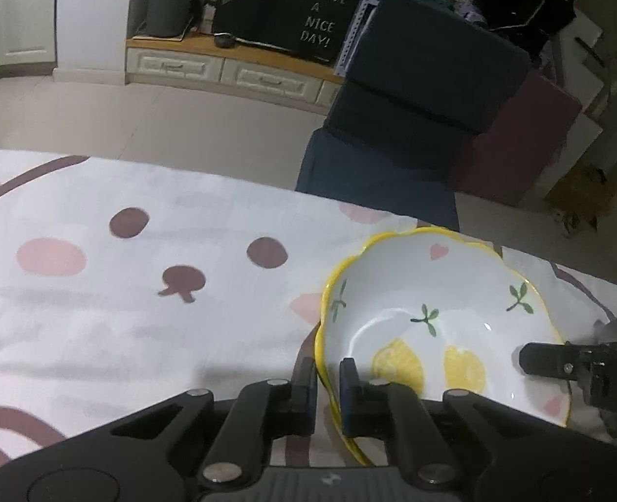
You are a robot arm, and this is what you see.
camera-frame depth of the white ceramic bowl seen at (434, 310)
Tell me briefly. Close to 205 mm.
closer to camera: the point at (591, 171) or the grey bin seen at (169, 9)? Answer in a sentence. That's the grey bin seen at (169, 9).
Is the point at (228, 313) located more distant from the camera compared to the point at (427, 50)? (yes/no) no
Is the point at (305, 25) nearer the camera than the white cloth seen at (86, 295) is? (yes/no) no
